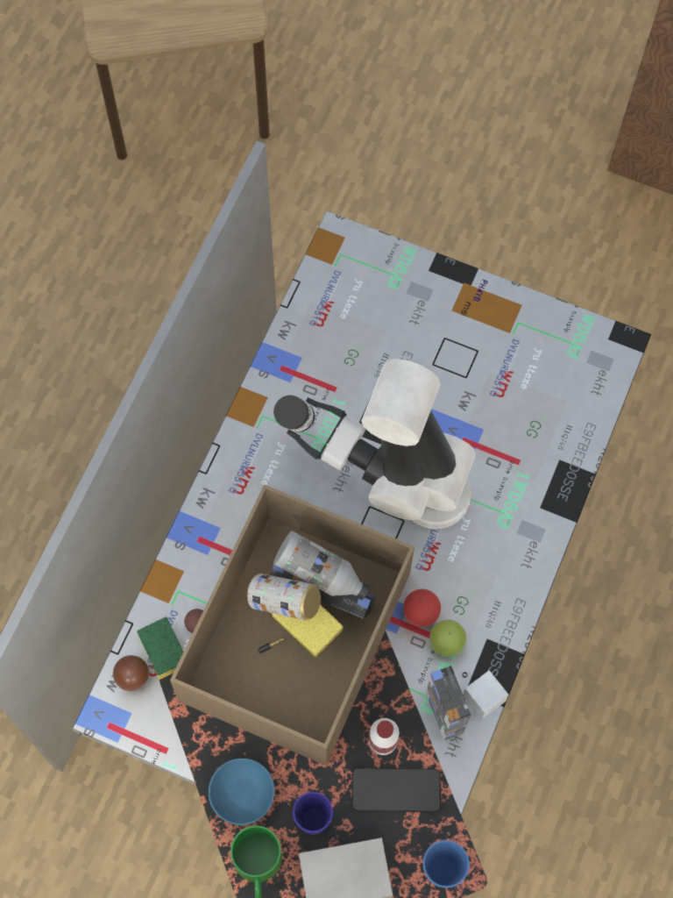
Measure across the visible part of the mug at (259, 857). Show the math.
Real size ≈ 8.8 cm
Endpoints: (238, 872), (279, 844)
Size in the image = sqrt((279 - 238)^2 + (872 - 844)^2) = 50 px
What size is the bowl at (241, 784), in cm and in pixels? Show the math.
Real size ≈ 11.6 cm
Endpoints: (241, 759), (241, 824)
Size in the image = 824 - 759 = 65 px
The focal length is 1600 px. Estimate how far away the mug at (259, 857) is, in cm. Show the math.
Depth = focal length * real size / size in the image = 1600 * 8.8 / 50 = 281.6 cm
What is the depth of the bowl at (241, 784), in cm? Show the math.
Depth = focal length * real size / size in the image = 1600 * 11.6 / 65 = 285.5 cm
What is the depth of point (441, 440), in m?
2.87
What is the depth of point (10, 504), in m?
3.88
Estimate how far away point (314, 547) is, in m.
2.91
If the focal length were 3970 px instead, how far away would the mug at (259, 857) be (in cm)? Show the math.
Depth = focal length * real size / size in the image = 3970 * 8.8 / 50 = 698.7 cm
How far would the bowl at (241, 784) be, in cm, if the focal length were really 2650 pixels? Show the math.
Depth = focal length * real size / size in the image = 2650 * 11.6 / 65 = 472.9 cm
